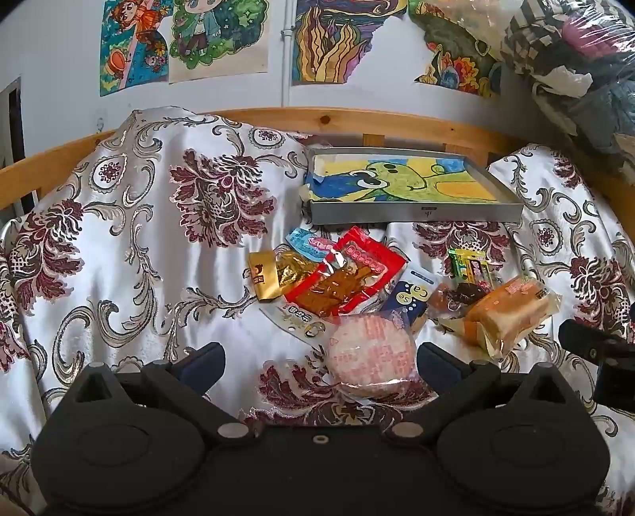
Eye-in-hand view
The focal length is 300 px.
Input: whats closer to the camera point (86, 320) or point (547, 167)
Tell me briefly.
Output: Point (86, 320), I think.
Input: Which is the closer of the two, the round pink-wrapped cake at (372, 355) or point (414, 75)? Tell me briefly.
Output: It's the round pink-wrapped cake at (372, 355).
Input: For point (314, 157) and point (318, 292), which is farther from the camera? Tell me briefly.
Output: Point (314, 157), I'd say.
